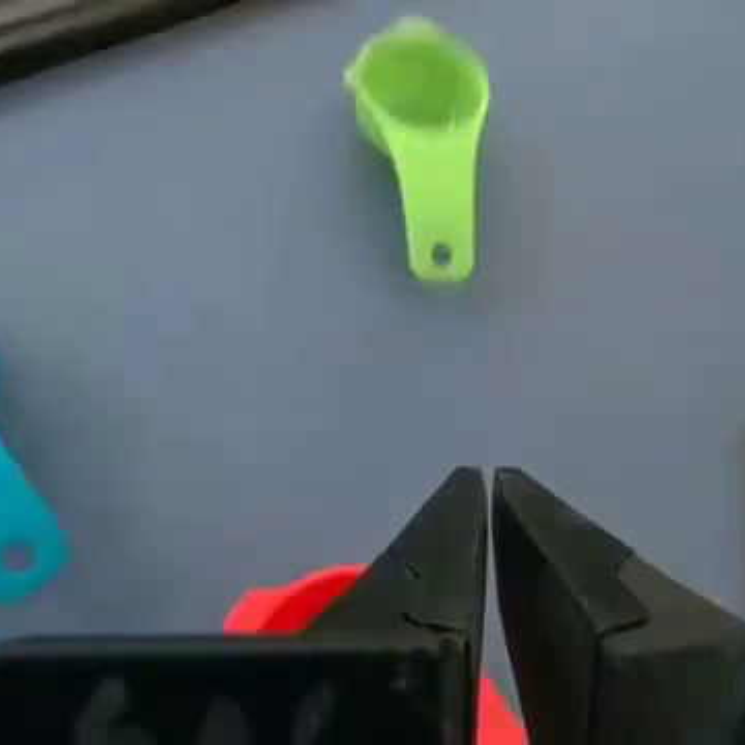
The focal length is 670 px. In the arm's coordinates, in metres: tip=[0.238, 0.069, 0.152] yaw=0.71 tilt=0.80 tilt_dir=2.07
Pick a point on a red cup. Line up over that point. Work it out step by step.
Red cup: at (286, 613)
Going straight down, the gripper lands at: (362, 605)
Error right in the image ≈ -0.029 m
Error up in the image ≈ -0.006 m
Image right, in the arm's axes = (cos(yaw), sin(yaw)) = (cos(0.71), sin(0.71)) = (0.758, 0.652)
Image up, in the arm's axes = (-sin(yaw), cos(yaw)) = (-0.652, 0.758)
Move = error right × image right + error up × image up = -0.029 × (0.758, 0.652) + (-0.006) × (-0.652, 0.758) = (-0.018, -0.023) m
Target = tip + move = (0.238, 0.069) + (-0.018, -0.023) = (0.220, 0.046) m
Distance to move = √((-0.018)² + (-0.023)²) = 0.029 m
Lined up already (within 0.02 m)? 0.029 ≥ 0.02, so no
